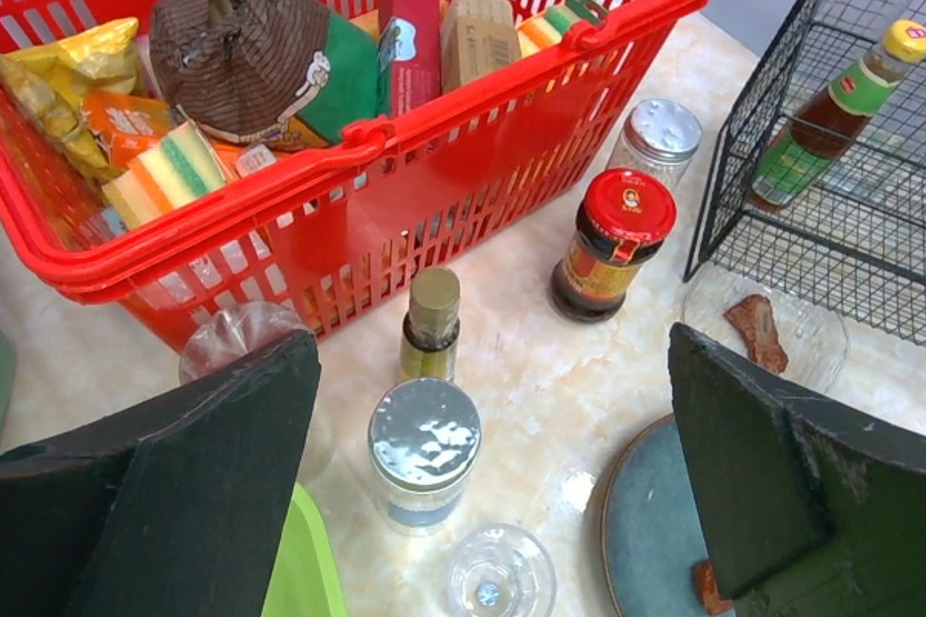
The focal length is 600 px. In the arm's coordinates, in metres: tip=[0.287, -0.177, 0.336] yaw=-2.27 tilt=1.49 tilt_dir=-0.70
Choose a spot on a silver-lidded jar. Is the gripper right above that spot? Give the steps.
Silver-lidded jar: at (425, 426)
Spot straight below the gripper: (440, 564)
Offset right in the image ≈ -0.015 m
Offset up in the image ≈ 0.040 m
Image right, in the arm's axes = (cos(yaw), sin(yaw)) = (cos(-2.27), sin(-2.27)) = (-0.644, -0.765)
Image up, in the arm's axes = (-sin(yaw), cos(yaw)) = (0.765, -0.644)
Move = offset right × image right + offset up × image up = -0.015 × (-0.644, -0.765) + 0.040 × (0.765, -0.644) = (0.040, -0.014) m
Goal = tip + move = (0.287, -0.177) + (0.040, -0.014) = (0.327, -0.191) m
Distance to move = √(0.040² + (-0.014)²) = 0.042 m
Lined up (within 0.02 m)? 0.042 ≥ 0.02, so no
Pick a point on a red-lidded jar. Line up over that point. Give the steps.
Red-lidded jar: at (626, 211)
Spot straight below the gripper: (440, 564)
Offset right in the image ≈ 0.113 m
Offset up in the image ≈ 0.205 m
Image right, in the arm's axes = (cos(yaw), sin(yaw)) = (cos(-2.27), sin(-2.27)) = (-0.644, -0.765)
Image up, in the arm's axes = (-sin(yaw), cos(yaw)) = (0.765, -0.644)
Move = offset right × image right + offset up × image up = 0.113 × (-0.644, -0.765) + 0.205 × (0.765, -0.644) = (0.084, -0.218) m
Goal = tip + move = (0.287, -0.177) + (0.084, -0.218) = (0.371, -0.395) m
Distance to move = √(0.084² + (-0.218)²) = 0.234 m
Lined up to begin with (within 0.02 m)? 0.234 ≥ 0.02, so no
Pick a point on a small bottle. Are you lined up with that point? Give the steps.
Small bottle: at (433, 325)
Spot straight below the gripper: (440, 564)
Offset right in the image ≈ -0.016 m
Offset up in the image ≈ 0.107 m
Image right, in the arm's axes = (cos(yaw), sin(yaw)) = (cos(-2.27), sin(-2.27)) = (-0.644, -0.765)
Image up, in the arm's axes = (-sin(yaw), cos(yaw)) = (0.765, -0.644)
Move = offset right × image right + offset up × image up = -0.016 × (-0.644, -0.765) + 0.107 × (0.765, -0.644) = (0.092, -0.057) m
Goal = tip + move = (0.287, -0.177) + (0.092, -0.057) = (0.379, -0.234) m
Distance to move = √(0.092² + (-0.057)²) = 0.108 m
Lined up (within 0.02 m)? 0.108 ≥ 0.02, so no
